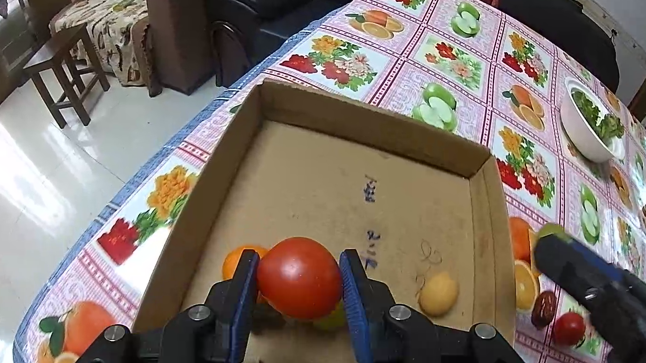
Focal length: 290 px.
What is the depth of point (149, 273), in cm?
16.5
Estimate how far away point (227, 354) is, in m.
0.07
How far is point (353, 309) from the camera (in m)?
0.09
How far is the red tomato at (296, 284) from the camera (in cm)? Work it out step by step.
Real size ≈ 3.0 cm
Edge pixels: (274, 307), (329, 252)
Size in pixels = √((329 - 274)² + (307 - 252)²) = 78 px
Depth = focal length · real size / size in pixels = 290 · 3.0 / 78 = 11.2 cm
